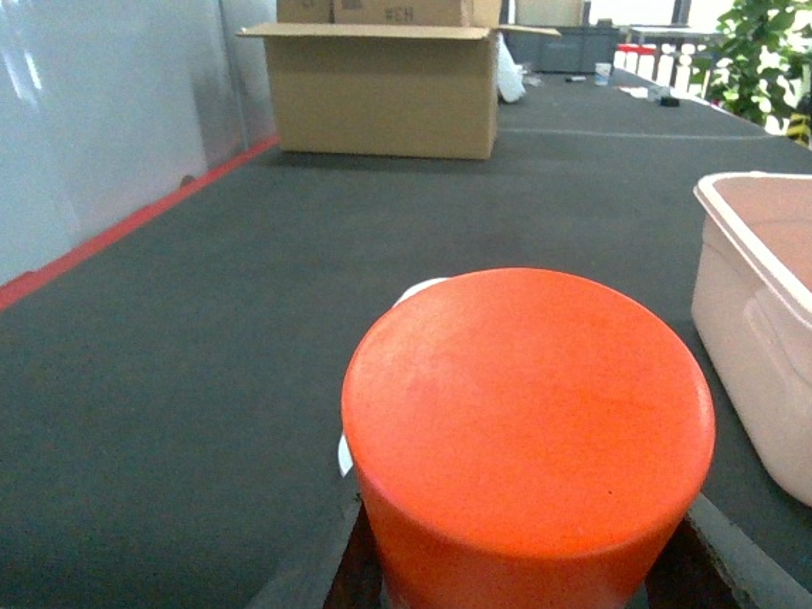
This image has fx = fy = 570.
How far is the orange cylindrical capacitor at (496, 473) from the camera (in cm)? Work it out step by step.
Actual size ≈ 4.0 cm
Endpoints: (357, 473), (707, 473)
Size in the image = 707 - 357 = 350 px
Distance from the camera = focal length × actual size / size in the image = 570 × 4.0 / 350 = 6.5 cm
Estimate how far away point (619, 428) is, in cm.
6.6
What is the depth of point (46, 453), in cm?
42.0
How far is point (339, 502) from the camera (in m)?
0.080
